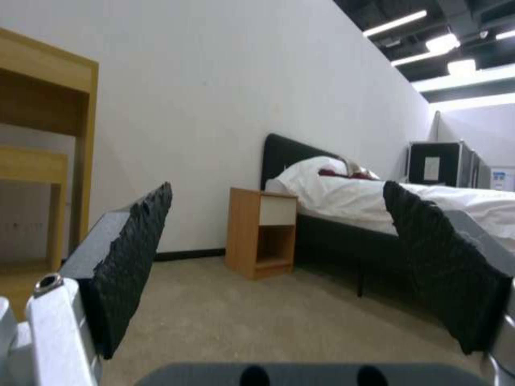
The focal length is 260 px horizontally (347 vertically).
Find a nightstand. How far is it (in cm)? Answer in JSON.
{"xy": [262, 216], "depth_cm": 170.7}
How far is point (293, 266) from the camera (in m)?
2.104
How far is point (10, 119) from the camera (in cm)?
121.0
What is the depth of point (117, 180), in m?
1.630
